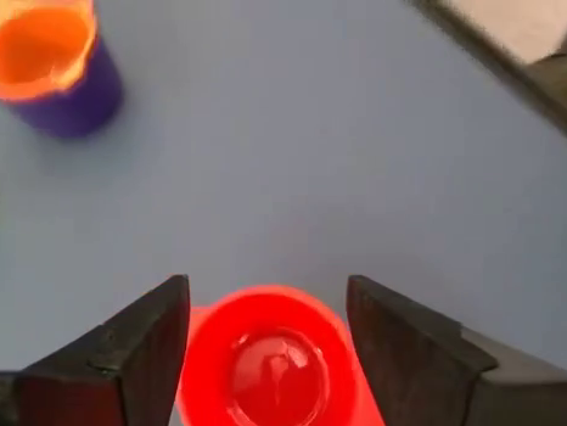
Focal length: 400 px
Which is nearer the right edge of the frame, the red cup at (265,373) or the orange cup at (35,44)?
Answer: The red cup
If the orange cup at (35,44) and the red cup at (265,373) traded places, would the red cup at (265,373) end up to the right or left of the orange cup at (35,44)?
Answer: Left
